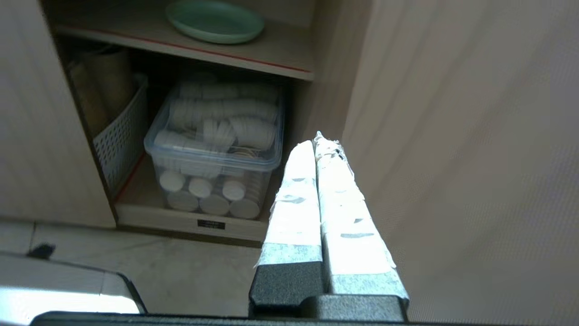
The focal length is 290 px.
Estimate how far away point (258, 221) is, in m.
0.75
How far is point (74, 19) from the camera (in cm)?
52.9
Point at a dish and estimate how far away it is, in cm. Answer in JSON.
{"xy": [215, 21], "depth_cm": 63.9}
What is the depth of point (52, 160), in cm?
56.5
